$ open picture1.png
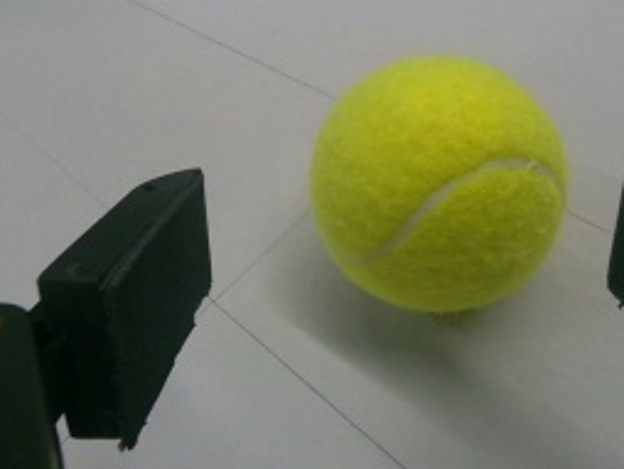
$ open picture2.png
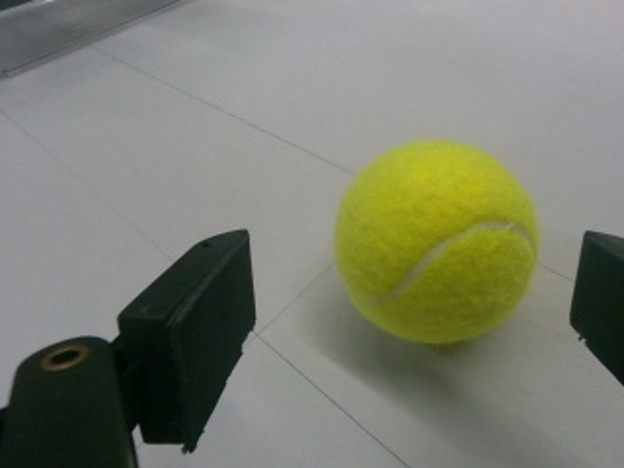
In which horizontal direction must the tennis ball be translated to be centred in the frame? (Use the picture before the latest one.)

left

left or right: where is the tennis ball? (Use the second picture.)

right

